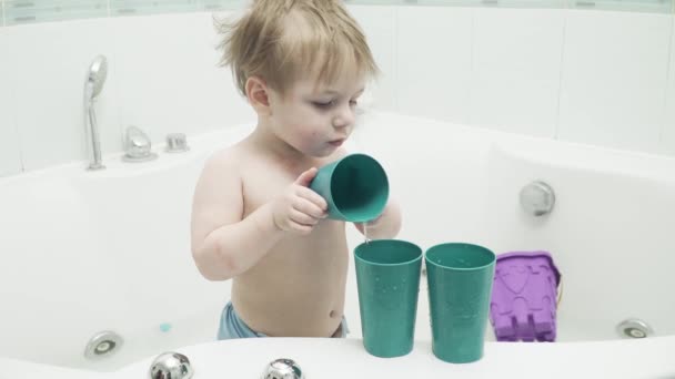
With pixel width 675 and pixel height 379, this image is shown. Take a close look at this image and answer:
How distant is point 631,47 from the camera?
1.28m

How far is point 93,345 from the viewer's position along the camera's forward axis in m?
1.31

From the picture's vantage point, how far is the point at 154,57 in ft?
4.84

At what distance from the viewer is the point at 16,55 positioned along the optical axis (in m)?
1.24

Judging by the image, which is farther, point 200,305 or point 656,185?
point 200,305

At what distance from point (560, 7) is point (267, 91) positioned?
0.80m

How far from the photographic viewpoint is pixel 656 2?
48.6 inches

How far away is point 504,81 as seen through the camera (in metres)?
1.49

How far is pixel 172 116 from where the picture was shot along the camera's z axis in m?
1.55

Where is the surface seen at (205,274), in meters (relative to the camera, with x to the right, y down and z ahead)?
(-0.17, 0.11, 0.84)

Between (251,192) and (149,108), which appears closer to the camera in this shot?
(251,192)

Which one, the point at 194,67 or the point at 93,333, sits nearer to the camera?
the point at 93,333

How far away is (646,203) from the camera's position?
125cm

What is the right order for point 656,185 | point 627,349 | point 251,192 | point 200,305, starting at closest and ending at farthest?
point 627,349, point 251,192, point 656,185, point 200,305

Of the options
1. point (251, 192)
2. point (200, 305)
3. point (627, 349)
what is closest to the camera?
point (627, 349)

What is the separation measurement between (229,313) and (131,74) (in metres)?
0.67

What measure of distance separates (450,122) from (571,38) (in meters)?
0.36

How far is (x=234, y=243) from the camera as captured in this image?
0.78 m

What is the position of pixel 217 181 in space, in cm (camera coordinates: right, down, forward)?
(-16, -1, 88)

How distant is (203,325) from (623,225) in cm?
90

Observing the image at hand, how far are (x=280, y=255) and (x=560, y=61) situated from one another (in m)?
0.80

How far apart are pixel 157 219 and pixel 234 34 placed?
67cm

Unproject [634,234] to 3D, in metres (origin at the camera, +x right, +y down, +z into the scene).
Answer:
(0.57, 0.09, 1.28)
